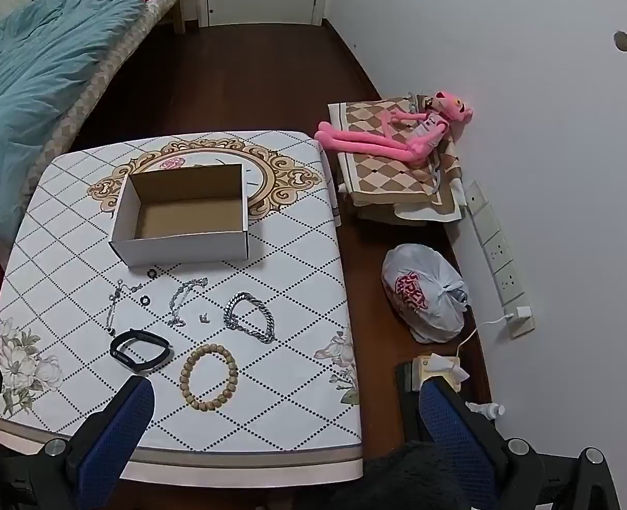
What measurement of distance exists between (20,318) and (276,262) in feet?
1.375

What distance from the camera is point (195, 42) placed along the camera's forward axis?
1.698m

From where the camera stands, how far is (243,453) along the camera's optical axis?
0.999 ft

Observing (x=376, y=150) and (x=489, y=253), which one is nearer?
(x=489, y=253)

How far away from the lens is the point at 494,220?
755 millimetres

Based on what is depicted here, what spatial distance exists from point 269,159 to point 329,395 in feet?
1.294

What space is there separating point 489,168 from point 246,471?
0.873 metres

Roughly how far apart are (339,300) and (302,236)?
109 mm

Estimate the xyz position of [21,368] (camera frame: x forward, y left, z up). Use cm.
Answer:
(28.7, 42.0, -15.1)

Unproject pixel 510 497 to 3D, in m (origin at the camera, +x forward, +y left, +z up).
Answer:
(0.044, -0.046, -0.051)

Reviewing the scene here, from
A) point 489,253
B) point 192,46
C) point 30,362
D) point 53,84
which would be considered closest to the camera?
point 30,362

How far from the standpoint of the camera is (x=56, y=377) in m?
0.298

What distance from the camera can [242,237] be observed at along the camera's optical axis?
379 mm

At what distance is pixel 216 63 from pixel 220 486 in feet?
6.290

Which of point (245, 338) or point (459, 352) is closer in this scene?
point (245, 338)

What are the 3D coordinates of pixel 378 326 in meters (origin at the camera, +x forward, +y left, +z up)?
(0.883, -0.188, -0.201)

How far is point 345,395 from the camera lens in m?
0.358

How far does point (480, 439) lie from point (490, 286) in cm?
83.9

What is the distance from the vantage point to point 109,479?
2.33 inches

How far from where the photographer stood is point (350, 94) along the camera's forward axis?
1.499 metres

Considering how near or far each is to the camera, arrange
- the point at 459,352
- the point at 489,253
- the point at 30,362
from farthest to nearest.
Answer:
the point at 459,352, the point at 489,253, the point at 30,362

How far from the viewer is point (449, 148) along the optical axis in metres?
0.882

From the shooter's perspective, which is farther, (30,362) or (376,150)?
(376,150)
